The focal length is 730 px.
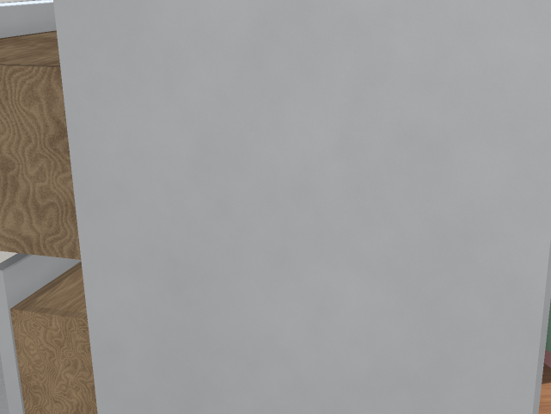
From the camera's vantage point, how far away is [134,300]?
455 mm

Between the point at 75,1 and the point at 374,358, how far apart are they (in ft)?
0.85

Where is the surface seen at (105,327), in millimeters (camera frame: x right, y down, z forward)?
(-108, 76, 468)

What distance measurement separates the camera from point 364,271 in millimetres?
402

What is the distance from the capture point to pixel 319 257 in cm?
40.8

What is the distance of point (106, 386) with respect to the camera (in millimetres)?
482

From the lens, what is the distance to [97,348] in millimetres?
475

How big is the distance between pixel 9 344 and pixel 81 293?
7.7cm

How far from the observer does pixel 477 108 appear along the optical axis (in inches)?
14.07

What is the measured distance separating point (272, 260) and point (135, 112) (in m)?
0.11

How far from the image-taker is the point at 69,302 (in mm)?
569

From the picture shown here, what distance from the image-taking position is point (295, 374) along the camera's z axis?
0.43 meters

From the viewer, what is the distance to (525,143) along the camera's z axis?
35.5 cm

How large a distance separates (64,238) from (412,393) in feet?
0.79

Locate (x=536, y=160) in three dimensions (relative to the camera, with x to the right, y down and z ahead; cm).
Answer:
(12.8, -2.3, 35.6)

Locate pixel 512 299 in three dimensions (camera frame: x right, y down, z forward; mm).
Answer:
(124, 48, 381)

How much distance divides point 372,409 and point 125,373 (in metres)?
0.16
